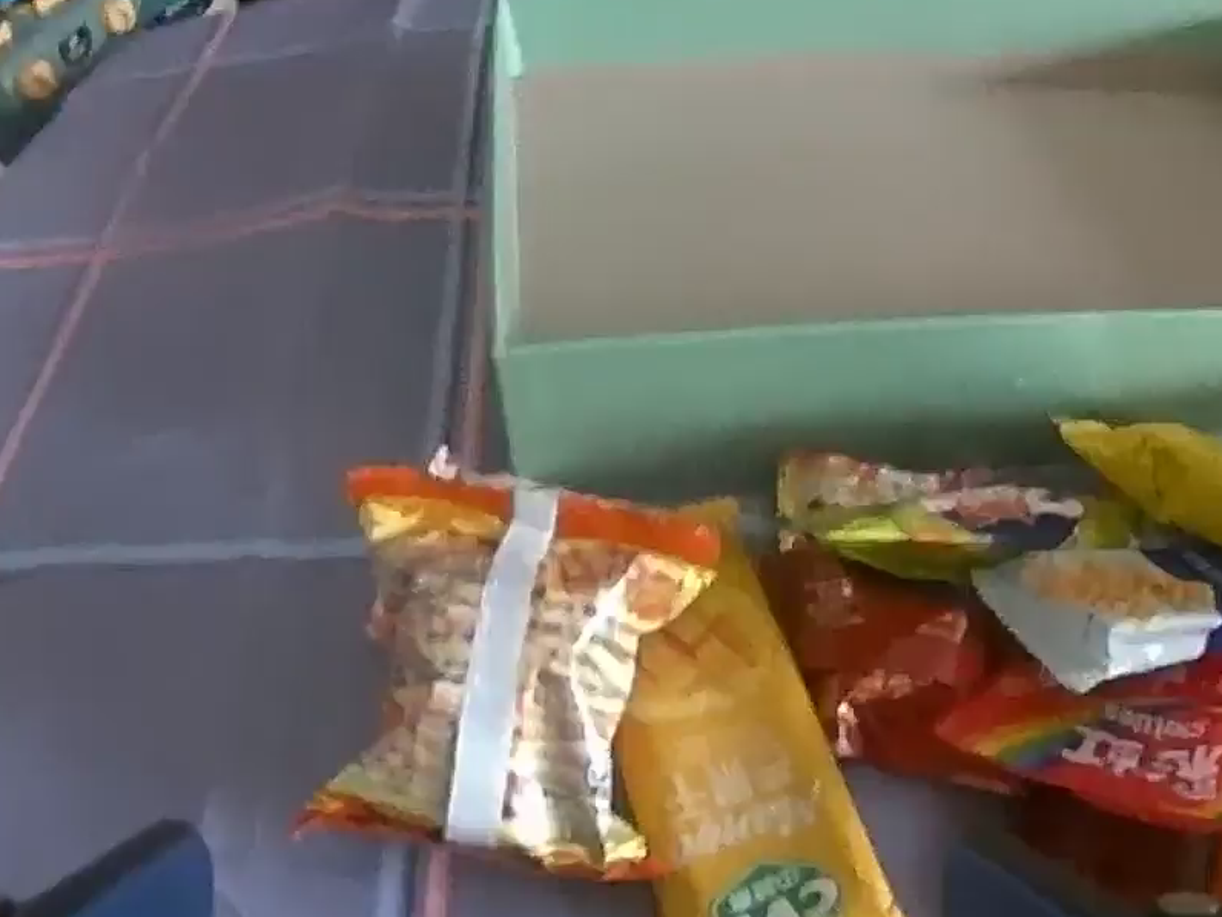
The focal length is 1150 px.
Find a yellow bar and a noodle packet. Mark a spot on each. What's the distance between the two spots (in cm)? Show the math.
Yellow bar: at (757, 879), depth ≈ 23.8 cm
Noodle packet: at (513, 662), depth ≈ 22.7 cm
Difference in the image plane ≈ 7.1 cm
Depth difference = 23.8 − 22.7 = 1.1 cm
Total distance = √(difference in the image plane² + depth difference²) = √(7.1² + 1.1²) = 7.2 cm
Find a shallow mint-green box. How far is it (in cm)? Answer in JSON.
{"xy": [1020, 363], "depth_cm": 29.3}
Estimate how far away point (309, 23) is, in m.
0.558
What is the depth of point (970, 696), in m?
0.251
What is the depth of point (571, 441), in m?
0.308
